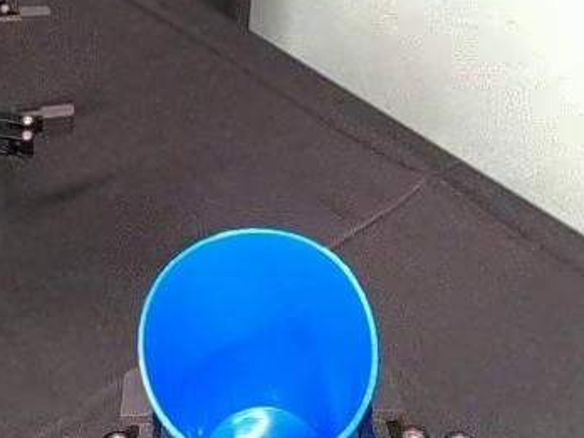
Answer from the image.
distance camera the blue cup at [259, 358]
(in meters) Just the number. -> 0.201
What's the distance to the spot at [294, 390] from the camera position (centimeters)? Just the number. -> 20.7
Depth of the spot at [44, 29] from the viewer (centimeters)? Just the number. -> 61.9
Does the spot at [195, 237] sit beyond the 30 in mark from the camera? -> No
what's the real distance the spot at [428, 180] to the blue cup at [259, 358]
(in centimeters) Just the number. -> 33.7
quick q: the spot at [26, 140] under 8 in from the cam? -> No
